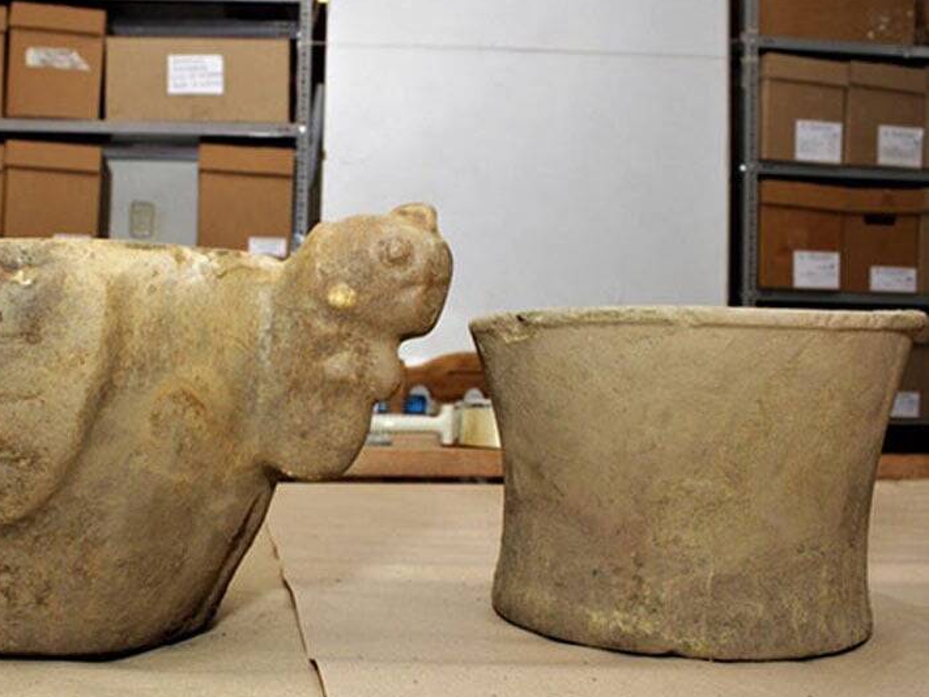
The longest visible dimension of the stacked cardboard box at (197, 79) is 41 centimeters.
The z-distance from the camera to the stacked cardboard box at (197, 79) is 385 centimeters.
